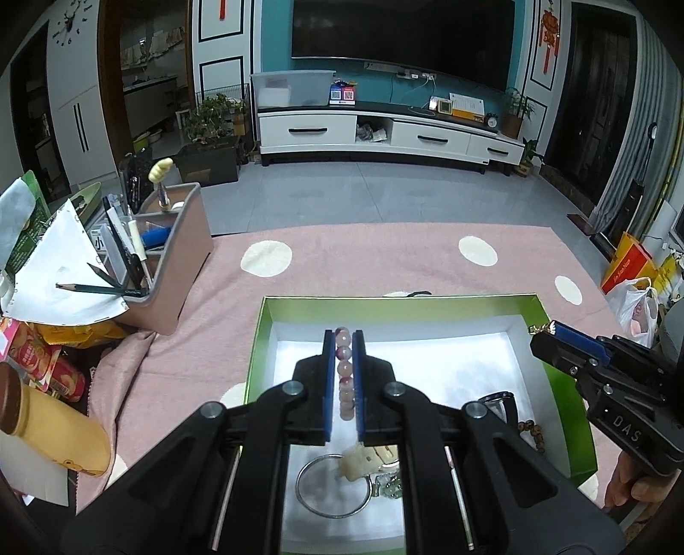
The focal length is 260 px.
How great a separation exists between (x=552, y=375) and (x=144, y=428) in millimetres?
404

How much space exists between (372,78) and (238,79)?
3.064ft

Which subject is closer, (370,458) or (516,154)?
(370,458)

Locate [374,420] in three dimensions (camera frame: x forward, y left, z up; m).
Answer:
(0.068, -0.010, -0.044)

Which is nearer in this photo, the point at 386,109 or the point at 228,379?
the point at 228,379

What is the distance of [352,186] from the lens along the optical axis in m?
1.43

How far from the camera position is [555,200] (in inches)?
67.48

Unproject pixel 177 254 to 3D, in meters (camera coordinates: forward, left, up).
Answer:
(0.258, 0.187, 0.018)

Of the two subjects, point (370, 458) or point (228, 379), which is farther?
point (228, 379)

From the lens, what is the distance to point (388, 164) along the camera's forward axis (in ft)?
5.57

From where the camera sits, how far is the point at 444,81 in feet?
4.87

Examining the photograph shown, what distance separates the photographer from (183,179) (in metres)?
1.32

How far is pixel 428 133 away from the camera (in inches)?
59.77

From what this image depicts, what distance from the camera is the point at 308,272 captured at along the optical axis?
330 mm

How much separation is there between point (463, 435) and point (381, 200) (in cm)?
136.3

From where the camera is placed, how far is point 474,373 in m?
0.24

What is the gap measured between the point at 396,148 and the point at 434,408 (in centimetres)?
177.2
